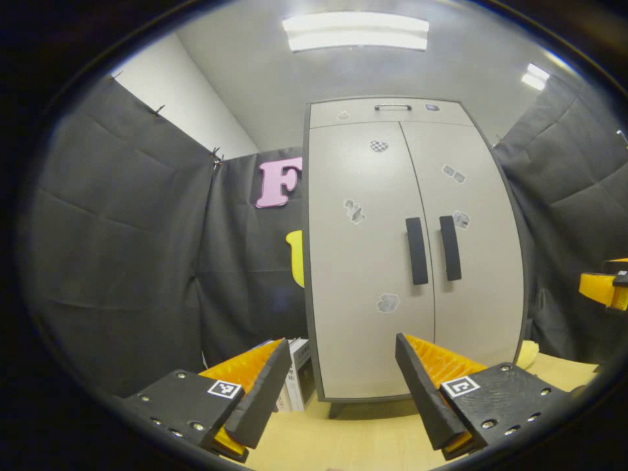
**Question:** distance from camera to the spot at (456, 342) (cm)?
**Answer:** 33.4 cm

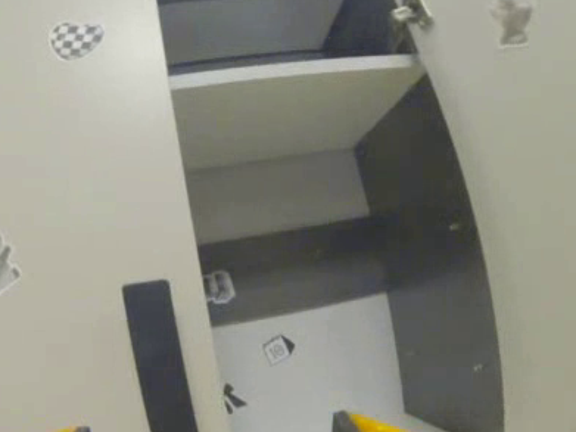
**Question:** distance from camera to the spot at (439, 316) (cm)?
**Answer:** 50.8 cm

